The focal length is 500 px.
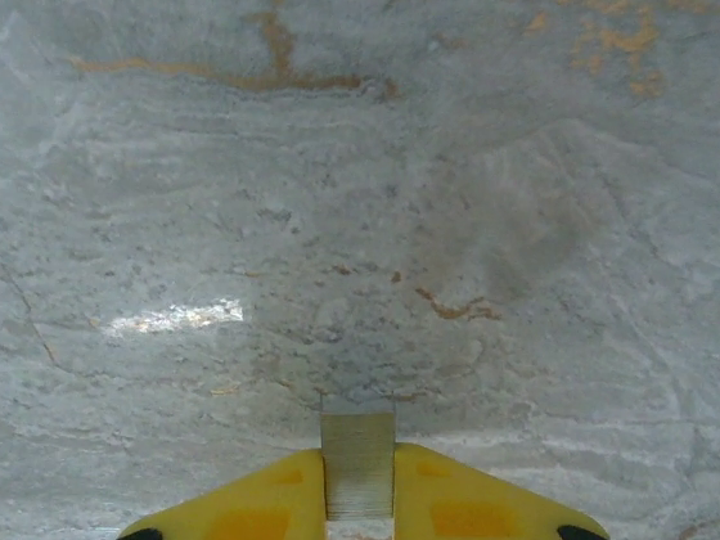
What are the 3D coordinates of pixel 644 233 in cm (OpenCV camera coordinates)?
(4.8, -0.6, 8.5)

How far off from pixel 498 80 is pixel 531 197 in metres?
0.019

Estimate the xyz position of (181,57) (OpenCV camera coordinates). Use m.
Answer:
(-0.026, -0.031, 0.073)

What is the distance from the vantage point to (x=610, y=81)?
75 millimetres

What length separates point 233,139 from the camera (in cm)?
7.8

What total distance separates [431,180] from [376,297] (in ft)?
0.074

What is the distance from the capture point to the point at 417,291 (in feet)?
0.292

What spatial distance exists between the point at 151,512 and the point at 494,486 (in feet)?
0.265

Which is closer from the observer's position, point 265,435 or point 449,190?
point 449,190

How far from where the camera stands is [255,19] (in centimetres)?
7.1

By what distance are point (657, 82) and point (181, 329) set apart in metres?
0.088

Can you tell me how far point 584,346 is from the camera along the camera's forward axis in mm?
94

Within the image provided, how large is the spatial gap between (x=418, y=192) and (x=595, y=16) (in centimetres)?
3.5

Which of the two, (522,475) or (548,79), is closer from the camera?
(548,79)

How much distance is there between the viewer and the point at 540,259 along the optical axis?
8.7cm

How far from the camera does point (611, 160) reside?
0.080 metres

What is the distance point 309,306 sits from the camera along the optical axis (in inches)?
3.54

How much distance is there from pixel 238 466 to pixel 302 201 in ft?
0.199

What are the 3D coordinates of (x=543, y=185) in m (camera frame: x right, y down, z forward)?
(0.029, -0.014, 0.081)

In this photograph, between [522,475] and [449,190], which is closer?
[449,190]

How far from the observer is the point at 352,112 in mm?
76
